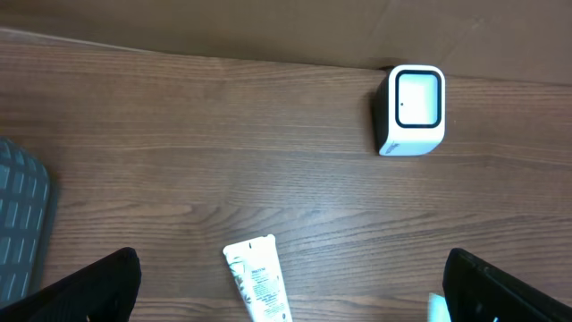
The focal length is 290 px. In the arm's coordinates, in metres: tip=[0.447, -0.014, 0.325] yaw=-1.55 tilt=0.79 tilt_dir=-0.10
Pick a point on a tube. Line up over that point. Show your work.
Tube: pixel (251, 255)
Spot straight below the gripper: (257, 261)
Gap right in the image ≈ -0.008 m
Gap up in the image ≈ 0.007 m
Image right, in the arm's axes = (cos(yaw), sin(yaw)) = (cos(-1.55), sin(-1.55)) = (0.021, -1.000)
Image up, in the arm's axes = (-sin(yaw), cos(yaw)) = (1.000, 0.021)
Move = gap right × image right + gap up × image up = -0.008 × (0.021, -1.000) + 0.007 × (1.000, 0.021) = (0.007, 0.008) m
Goal = tip + move = (0.447, -0.014) + (0.007, 0.008) = (0.454, -0.006) m
Distance to move = √(0.007² + 0.008²) = 0.011 m
Lined up already (within 0.02 m)? 0.011 < 0.02, so yes
